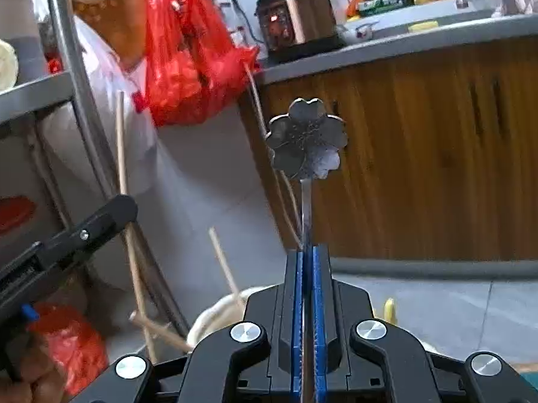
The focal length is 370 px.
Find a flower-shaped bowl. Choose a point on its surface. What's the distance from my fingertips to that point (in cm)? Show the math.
Where the fingertips would meet: at (312, 270), depth ≈ 12.9 cm
Flower-shaped bowl: at (307, 138), depth ≈ 11.3 cm
Forward = object depth - fingertip depth = 11.3 - 12.9 = -1.6 cm
Right of the fingertips ≈ -0.2 cm
Down from the fingertips ≈ -4.6 cm
Total distance = √(forward² + right² + down²) = √((-1.6)² + (-0.2)² + (-4.6)²) = 4.9 cm
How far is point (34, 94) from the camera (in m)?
0.384
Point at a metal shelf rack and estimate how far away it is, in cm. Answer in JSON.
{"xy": [8, 102], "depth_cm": 35.0}
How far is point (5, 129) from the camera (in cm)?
59.7
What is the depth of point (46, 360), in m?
0.168
